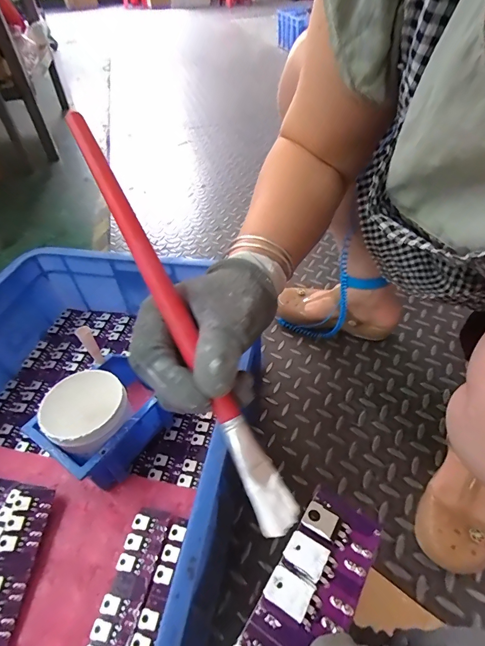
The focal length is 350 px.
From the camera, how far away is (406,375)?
621 mm

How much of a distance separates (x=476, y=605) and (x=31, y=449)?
598 millimetres

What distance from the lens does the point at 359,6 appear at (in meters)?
0.211

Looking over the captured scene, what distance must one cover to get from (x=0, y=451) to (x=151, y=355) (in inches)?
17.11

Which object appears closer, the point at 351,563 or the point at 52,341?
the point at 351,563

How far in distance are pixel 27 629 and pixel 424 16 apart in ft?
1.882

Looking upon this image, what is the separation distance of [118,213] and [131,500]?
0.353 m

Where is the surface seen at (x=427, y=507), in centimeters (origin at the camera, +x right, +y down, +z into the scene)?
(24.0, 24.0, 43.2)

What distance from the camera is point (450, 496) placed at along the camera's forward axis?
0.421 m

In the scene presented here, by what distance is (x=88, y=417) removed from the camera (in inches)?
18.05

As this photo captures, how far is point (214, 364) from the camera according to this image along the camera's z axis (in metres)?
0.178

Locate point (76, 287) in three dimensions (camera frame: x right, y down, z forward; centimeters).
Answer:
(-30.6, -6.3, 64.5)

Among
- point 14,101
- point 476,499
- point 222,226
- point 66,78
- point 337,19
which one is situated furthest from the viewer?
point 66,78

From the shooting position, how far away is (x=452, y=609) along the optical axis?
1.256ft

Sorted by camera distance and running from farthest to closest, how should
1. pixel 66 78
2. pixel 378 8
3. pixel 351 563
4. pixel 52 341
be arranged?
1. pixel 66 78
2. pixel 52 341
3. pixel 378 8
4. pixel 351 563

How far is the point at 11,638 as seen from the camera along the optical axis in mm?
318

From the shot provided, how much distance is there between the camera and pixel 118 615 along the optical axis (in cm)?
32.4

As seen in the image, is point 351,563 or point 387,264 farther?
point 387,264

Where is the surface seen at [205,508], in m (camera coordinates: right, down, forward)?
(-0.033, 0.164, 0.294)

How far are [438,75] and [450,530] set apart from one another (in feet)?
1.501

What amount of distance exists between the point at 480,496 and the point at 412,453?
0.349 ft

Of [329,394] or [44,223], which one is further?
[44,223]

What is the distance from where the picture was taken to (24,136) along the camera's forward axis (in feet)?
4.521
